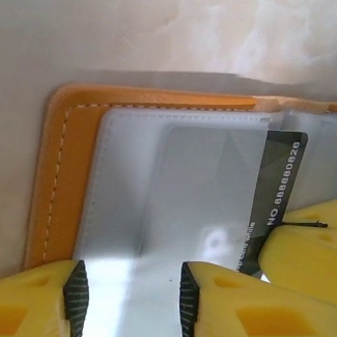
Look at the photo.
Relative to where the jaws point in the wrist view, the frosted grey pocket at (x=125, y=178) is 23 millimetres up.
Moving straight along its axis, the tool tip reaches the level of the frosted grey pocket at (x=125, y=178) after 7 millimetres.
